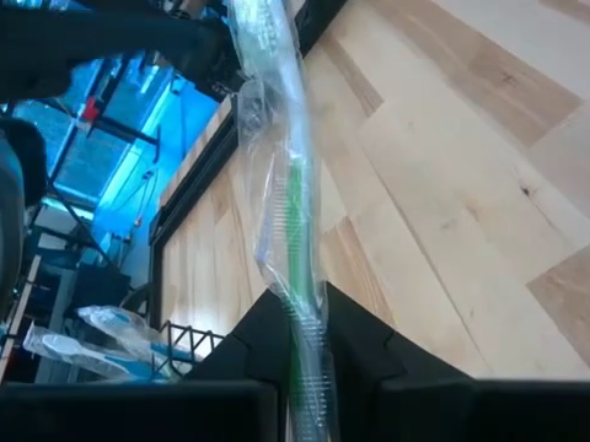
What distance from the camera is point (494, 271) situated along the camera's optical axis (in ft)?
0.831

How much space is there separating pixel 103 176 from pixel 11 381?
2.527m

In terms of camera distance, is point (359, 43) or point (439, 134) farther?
point (359, 43)

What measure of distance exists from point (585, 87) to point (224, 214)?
449 millimetres

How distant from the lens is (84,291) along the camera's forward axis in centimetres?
338.1

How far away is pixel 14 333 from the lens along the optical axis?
2962 millimetres

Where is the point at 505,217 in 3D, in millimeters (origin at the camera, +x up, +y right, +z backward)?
(2, 132, -260)

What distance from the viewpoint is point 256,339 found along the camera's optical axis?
0.071 meters

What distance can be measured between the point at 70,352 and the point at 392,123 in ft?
1.163

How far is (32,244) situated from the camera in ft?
12.518

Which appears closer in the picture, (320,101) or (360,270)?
(360,270)

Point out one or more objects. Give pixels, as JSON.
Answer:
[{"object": "clear wrapper", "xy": [288, 233]}]

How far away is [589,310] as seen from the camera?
21.0cm

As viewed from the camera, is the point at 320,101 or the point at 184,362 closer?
the point at 184,362

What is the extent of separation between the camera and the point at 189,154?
32.90 inches

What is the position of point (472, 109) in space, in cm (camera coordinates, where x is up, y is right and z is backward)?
(8.4, 13.4, -31.1)

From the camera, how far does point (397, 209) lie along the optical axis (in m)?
0.333

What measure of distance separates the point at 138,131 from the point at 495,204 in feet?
15.411
